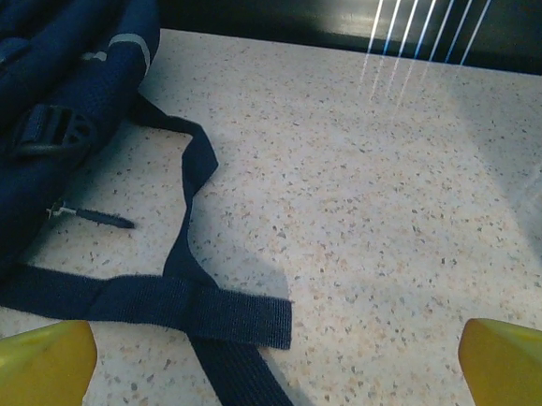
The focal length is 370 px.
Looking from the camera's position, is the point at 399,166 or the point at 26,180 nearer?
the point at 26,180

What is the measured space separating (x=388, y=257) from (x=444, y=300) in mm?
36

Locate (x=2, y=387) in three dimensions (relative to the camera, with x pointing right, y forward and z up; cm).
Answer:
(-4.7, 6.4, -3.3)

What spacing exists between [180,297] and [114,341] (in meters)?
0.036

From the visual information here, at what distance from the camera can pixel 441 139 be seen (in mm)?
300

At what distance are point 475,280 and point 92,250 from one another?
213 millimetres

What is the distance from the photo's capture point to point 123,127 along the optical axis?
0.920 feet

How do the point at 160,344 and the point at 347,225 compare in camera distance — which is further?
the point at 347,225

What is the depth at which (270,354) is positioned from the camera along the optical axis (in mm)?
167

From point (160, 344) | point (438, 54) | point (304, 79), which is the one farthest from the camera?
point (438, 54)

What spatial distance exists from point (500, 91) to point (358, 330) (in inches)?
12.71

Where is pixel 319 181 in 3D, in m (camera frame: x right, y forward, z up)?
(0.033, 0.253, 0.014)

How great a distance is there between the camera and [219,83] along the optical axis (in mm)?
341

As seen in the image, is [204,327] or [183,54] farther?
[183,54]

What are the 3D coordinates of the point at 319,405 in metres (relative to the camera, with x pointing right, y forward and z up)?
(0.021, 0.153, -0.085)

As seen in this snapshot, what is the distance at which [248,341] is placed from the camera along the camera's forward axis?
0.167 metres

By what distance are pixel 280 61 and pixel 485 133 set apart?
20.7 centimetres

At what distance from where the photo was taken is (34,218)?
18.1 cm

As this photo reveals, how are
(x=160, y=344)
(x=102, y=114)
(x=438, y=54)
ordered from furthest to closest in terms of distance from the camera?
(x=438, y=54), (x=102, y=114), (x=160, y=344)

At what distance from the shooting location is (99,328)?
6.68 inches

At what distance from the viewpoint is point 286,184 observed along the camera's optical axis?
24.8 cm

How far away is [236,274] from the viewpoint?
0.196 m

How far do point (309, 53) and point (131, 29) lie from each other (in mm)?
207
